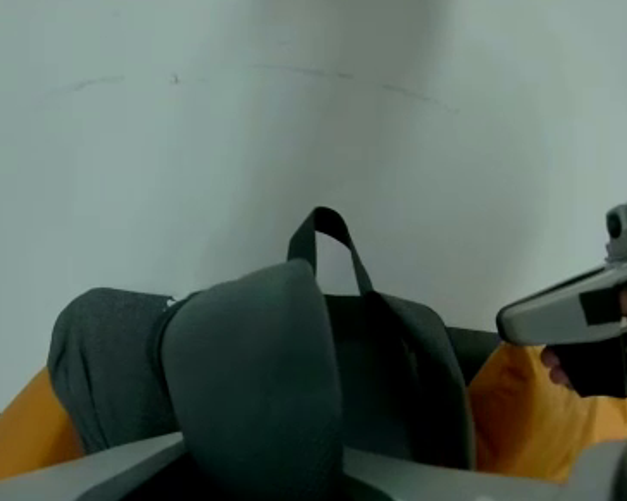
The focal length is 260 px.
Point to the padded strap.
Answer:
[254,386]

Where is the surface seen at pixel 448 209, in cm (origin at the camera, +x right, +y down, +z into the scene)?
(18.3, -5.9, 35.9)

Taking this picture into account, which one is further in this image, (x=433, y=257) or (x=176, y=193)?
(x=433, y=257)

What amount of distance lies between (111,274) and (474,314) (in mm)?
577

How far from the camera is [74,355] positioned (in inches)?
9.28

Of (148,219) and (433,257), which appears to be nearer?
(148,219)

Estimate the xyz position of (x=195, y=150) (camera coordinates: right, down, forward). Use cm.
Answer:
(-12.9, -12.2, 28.1)

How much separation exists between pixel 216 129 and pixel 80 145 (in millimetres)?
178

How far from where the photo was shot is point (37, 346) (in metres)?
0.29

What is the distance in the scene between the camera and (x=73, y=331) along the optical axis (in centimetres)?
24.7

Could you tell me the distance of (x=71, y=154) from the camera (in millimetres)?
241

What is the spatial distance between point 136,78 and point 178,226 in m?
0.19

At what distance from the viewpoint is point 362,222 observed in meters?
0.34

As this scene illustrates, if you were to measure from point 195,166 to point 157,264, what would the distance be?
0.459 feet

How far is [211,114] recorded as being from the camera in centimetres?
27.3

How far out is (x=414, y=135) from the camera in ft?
1.06

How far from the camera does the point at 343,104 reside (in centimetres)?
29.8
